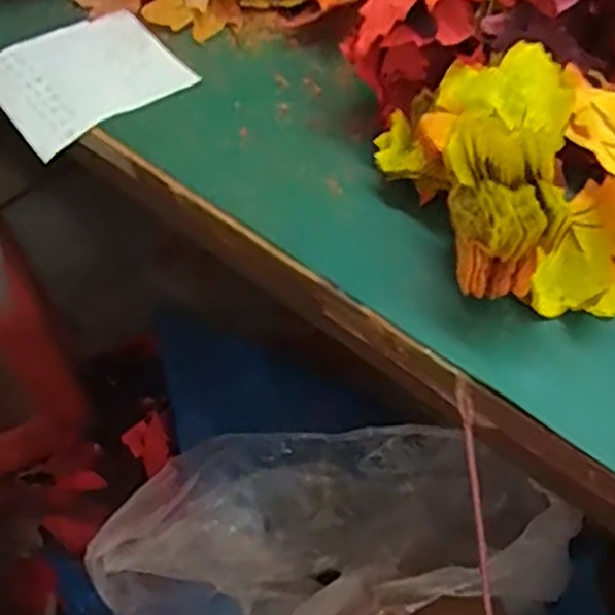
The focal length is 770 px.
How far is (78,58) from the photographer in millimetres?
639

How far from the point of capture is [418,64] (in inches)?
20.90

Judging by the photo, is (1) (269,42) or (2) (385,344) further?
(1) (269,42)

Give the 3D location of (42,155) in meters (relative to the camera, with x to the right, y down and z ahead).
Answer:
(-0.203, -0.117, 0.589)

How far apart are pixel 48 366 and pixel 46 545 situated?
0.356 metres

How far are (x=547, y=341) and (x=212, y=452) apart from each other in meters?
0.411

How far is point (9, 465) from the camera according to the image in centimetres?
109.7

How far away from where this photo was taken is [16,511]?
107.4cm

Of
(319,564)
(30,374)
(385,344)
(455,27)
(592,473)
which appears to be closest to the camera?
(592,473)

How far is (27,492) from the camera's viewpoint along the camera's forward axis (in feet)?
3.546

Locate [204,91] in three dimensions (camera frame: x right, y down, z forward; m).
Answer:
(-0.080, -0.168, 0.600)

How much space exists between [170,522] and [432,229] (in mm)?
410

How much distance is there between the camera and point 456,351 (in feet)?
1.432

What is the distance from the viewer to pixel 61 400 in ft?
3.599

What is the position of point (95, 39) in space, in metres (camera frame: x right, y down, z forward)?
(-0.180, -0.227, 0.654)

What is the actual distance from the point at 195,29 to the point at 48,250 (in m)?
0.854

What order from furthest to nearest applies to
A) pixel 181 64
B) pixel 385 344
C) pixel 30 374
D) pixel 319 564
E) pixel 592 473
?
1. pixel 30 374
2. pixel 319 564
3. pixel 181 64
4. pixel 385 344
5. pixel 592 473

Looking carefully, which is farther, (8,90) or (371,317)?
(8,90)

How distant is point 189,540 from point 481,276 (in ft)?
1.413

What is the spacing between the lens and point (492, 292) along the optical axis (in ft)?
1.413

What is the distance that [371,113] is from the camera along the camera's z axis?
0.564 m

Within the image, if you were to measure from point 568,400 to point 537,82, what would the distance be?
0.654 feet

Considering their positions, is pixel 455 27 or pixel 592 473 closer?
pixel 592 473
